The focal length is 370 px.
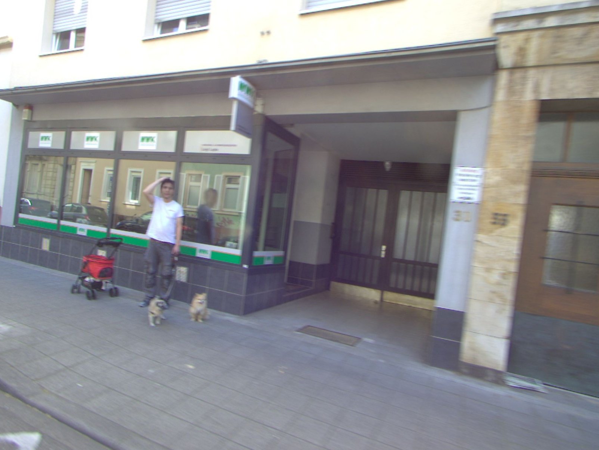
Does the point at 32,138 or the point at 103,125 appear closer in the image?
the point at 103,125

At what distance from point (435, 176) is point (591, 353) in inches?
177

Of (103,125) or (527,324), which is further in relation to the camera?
(103,125)

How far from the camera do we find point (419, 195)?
8.01m

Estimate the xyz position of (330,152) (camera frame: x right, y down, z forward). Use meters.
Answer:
(0.65, -1.48, 7.96)

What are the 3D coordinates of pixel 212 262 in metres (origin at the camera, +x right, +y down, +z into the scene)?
(-1.32, 0.55, 5.55)

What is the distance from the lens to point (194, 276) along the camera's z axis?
18.6 feet

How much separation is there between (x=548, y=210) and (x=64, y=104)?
8.25m

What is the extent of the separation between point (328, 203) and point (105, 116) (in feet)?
15.4

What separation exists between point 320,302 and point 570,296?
405 centimetres

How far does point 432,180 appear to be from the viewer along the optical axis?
7.89 m

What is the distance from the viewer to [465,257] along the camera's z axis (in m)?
4.19

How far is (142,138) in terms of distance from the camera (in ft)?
20.4

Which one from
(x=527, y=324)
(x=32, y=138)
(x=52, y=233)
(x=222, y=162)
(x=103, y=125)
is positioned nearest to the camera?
(x=527, y=324)

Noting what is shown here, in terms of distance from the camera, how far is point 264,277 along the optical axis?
18.9ft

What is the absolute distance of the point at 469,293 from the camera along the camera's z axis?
163 inches

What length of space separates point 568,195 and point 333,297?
4851 millimetres

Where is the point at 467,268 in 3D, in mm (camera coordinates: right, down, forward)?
(1864, 471, 4191)

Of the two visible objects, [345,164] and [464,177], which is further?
[345,164]

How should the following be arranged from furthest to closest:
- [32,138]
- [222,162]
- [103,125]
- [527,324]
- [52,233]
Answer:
[32,138] > [52,233] > [103,125] > [222,162] > [527,324]

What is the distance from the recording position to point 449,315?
165 inches

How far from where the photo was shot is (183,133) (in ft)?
19.3

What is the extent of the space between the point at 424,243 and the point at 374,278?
1270 millimetres
